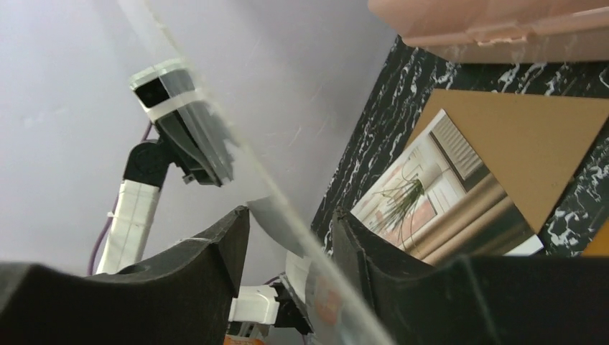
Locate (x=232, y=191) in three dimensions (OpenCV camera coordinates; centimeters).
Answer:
(-19.6, 4.3, 84.0)

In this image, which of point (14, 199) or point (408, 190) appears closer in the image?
point (408, 190)

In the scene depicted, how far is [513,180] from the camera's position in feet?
1.340

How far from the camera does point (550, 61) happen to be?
0.405 meters

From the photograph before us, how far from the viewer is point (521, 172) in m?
0.403

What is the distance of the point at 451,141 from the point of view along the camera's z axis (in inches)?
20.68

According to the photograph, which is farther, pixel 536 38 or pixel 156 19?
pixel 156 19

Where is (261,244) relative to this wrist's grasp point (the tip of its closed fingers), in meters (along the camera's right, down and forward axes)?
(-0.120, 0.184, 0.770)

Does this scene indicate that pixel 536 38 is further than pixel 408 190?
No

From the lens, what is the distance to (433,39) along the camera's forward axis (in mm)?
475

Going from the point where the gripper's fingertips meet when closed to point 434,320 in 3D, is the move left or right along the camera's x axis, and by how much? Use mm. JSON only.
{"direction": "right", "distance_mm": 26}

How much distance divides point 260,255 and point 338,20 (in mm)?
681

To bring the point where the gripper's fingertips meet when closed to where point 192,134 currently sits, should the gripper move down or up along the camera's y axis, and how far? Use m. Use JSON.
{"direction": "up", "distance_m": 0.070}

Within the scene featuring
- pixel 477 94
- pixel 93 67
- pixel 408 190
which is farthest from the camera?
pixel 93 67

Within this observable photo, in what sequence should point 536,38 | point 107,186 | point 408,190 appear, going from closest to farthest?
point 536,38 < point 408,190 < point 107,186

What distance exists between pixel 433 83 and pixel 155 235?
76.6 centimetres

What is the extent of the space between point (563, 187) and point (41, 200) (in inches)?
39.19

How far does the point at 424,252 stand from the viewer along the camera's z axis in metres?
0.505

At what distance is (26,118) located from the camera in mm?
670

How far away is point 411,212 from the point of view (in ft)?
1.837

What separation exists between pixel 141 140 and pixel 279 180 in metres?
0.356

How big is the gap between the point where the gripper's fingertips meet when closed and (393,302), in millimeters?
100

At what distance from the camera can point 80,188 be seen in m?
0.741

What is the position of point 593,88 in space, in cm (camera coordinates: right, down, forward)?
(33.9, -10.3, 36.2)

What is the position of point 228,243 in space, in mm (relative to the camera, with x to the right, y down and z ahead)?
(-26, 23, 107)

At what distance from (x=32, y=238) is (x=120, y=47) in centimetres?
51.0

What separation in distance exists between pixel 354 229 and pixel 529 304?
0.260ft
